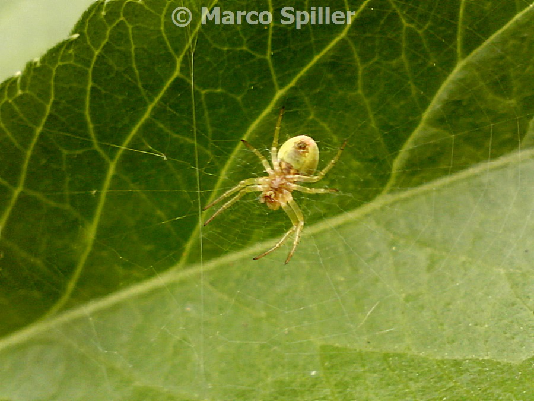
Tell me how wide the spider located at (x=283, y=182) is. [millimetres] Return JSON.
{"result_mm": 11}
